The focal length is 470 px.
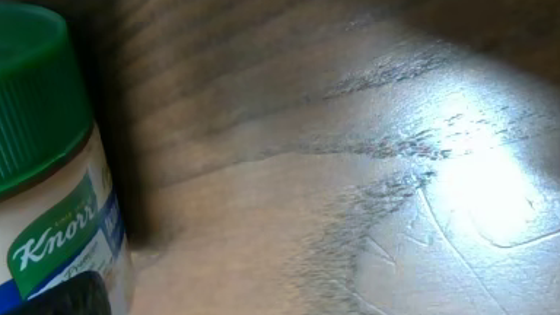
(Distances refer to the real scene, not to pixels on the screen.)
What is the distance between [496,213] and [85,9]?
0.105 meters

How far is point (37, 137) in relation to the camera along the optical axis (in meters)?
0.095

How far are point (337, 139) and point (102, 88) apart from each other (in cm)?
6.6

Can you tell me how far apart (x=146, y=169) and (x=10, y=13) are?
49 millimetres

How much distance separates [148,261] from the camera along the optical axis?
0.522 ft

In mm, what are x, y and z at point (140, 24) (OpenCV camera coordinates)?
(-31, -31, 112)

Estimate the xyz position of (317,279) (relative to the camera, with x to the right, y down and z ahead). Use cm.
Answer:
(1.0, 3.2, 12.6)

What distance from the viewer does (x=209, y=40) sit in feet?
0.344

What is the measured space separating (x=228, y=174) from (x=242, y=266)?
3.1 centimetres

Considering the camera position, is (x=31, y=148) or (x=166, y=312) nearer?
(x=31, y=148)

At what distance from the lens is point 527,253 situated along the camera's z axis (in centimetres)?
9.2

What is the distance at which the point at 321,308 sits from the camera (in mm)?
131

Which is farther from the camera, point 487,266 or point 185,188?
point 185,188

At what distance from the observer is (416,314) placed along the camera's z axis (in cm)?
11.5

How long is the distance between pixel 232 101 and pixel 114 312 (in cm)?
6.1

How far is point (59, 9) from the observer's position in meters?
0.123

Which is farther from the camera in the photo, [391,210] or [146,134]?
[146,134]

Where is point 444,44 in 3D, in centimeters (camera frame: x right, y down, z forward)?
(2.9, -2.0, 8.0)

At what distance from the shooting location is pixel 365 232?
4.33 inches

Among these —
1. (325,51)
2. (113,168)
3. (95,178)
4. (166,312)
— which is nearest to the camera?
(325,51)

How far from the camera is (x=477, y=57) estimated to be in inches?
3.08

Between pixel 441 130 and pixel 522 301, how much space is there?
0.044 meters

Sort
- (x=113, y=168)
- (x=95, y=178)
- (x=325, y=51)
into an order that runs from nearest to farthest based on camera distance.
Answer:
(x=325, y=51) < (x=95, y=178) < (x=113, y=168)
